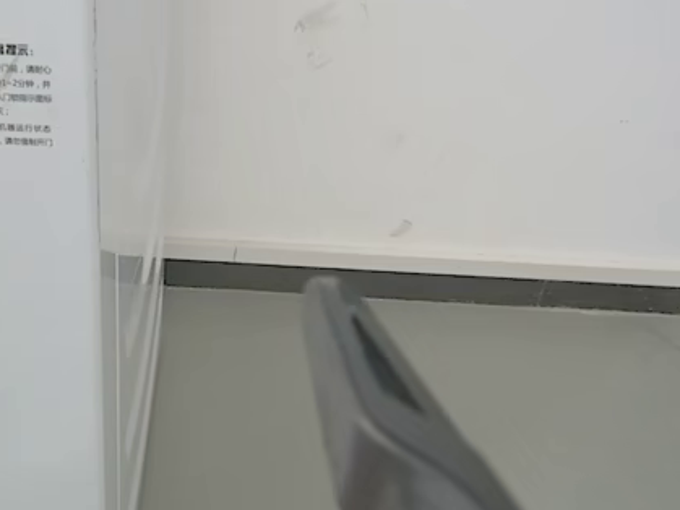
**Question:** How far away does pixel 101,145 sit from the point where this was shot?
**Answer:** 35.3 centimeters.

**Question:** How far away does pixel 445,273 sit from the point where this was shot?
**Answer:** 109.7 centimeters.

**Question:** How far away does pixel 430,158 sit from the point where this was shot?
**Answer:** 101.6 centimeters.

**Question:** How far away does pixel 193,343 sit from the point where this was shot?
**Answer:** 99.1 centimeters.

